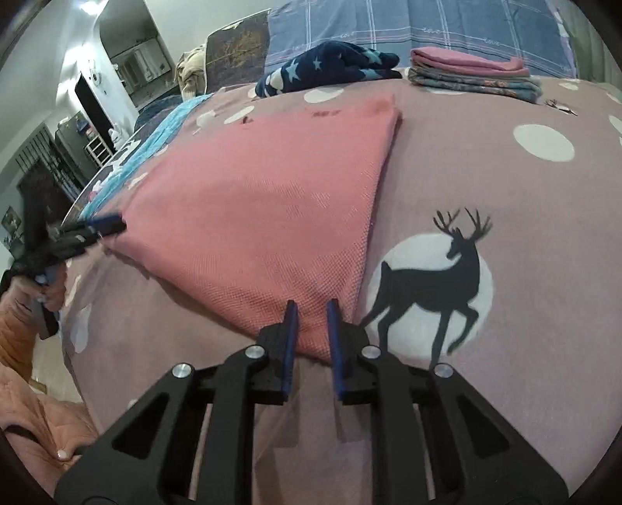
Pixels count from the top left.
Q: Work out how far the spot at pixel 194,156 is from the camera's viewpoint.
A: 11.6 inches
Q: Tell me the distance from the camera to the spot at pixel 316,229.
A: 5.7 inches
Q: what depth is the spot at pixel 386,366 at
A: 2.6 inches
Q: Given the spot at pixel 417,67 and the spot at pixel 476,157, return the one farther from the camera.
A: the spot at pixel 417,67
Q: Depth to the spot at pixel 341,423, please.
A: 3.3 inches
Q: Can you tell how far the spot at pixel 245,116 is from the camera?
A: 15.6 inches
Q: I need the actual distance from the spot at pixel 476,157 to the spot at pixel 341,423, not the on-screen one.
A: 8.0 inches
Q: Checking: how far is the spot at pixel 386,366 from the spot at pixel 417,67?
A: 14.9 inches
